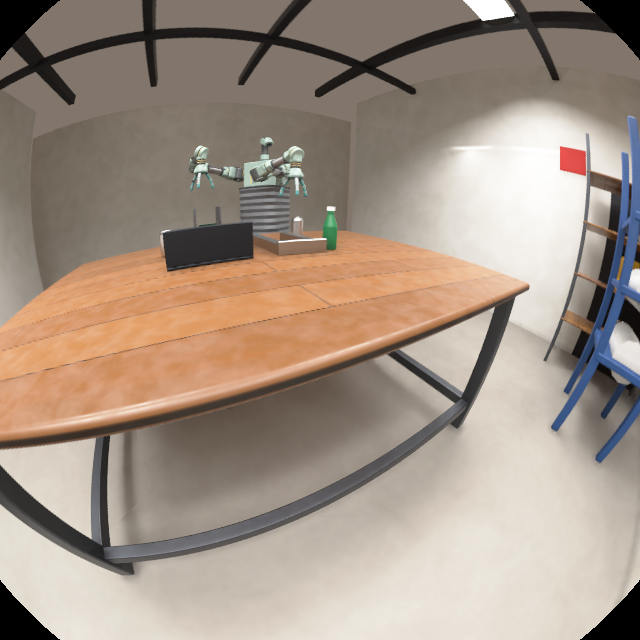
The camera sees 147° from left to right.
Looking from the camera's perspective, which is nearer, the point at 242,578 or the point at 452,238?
the point at 242,578

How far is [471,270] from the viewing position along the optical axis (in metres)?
0.861

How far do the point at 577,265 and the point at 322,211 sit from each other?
573.3 cm

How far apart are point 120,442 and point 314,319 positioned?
4.424 feet

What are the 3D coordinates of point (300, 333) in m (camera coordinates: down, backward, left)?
(0.020, -0.361, 0.028)

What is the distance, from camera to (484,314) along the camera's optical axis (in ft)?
8.688

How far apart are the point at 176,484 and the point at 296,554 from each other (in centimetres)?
59.5

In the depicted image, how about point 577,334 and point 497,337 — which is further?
point 577,334

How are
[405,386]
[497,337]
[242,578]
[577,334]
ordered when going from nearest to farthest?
[242,578]
[497,337]
[405,386]
[577,334]

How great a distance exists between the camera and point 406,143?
3127mm

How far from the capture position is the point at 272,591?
0.461 m

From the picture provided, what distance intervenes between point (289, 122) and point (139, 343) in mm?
6368

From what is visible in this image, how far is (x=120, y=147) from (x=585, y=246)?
7.501 meters

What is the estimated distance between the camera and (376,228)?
426.6cm

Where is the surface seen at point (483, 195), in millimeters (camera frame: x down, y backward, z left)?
(-1578, -2399, -2073)

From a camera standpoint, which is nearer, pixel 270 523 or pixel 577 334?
pixel 270 523

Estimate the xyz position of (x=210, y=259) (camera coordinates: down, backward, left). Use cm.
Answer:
(-19.6, -73.8, 35.5)

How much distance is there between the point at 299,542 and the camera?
0.656m

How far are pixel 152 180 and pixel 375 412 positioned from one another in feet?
18.316

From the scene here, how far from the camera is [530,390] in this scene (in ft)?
4.479

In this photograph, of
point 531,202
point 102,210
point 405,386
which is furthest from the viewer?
point 102,210

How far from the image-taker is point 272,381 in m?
0.274

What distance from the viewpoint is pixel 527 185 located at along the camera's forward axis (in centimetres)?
184.4
